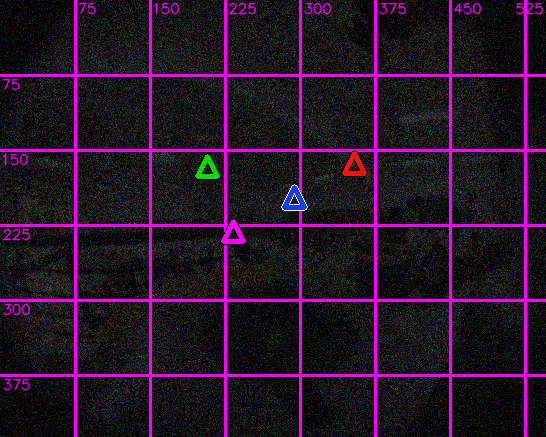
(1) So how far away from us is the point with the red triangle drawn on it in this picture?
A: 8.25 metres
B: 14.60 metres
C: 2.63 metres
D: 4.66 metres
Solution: C
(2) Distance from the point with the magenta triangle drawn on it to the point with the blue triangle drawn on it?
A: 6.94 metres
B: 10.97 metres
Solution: A
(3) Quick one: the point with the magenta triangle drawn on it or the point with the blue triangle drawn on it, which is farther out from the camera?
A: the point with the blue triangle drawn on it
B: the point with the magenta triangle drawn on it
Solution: A
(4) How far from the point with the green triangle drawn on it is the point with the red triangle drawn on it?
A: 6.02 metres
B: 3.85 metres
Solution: A
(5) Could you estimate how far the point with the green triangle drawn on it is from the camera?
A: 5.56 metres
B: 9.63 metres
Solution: A
